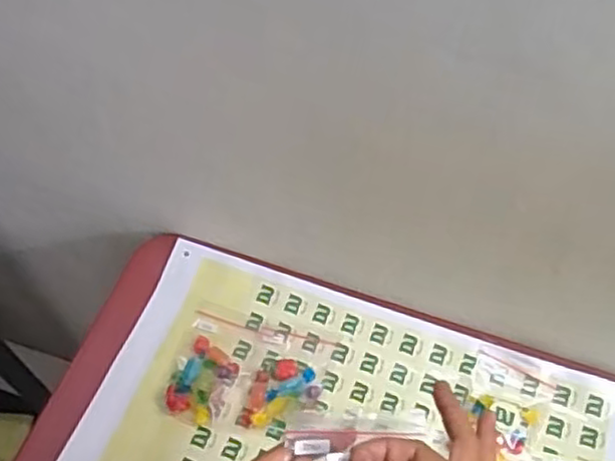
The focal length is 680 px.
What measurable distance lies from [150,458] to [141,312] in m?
0.145

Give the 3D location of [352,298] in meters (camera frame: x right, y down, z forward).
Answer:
(0.045, 0.068, 0.685)

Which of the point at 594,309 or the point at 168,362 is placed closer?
the point at 594,309

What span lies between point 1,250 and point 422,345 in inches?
23.25

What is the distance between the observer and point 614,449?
0.602 m

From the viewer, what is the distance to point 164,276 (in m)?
0.710

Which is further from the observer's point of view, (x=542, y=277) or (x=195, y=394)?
(x=195, y=394)

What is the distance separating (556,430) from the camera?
2.042 ft

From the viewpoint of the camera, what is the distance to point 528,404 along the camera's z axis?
0.634 metres

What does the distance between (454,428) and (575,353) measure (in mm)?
269

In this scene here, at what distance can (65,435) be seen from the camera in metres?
0.621

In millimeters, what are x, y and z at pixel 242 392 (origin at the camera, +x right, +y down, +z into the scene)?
(-61, 151, 641)

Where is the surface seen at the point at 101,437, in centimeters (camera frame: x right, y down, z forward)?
(-18.6, 18.8, 62.8)

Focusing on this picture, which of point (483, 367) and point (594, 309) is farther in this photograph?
point (483, 367)

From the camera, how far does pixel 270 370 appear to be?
65.3 centimetres

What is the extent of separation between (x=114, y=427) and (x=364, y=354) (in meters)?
0.242

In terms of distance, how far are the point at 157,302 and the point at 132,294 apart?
0.083 ft

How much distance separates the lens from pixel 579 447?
2.007ft

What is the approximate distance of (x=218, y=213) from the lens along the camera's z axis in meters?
0.682

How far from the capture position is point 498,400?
24.72 inches

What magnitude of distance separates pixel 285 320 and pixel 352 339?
0.228 feet
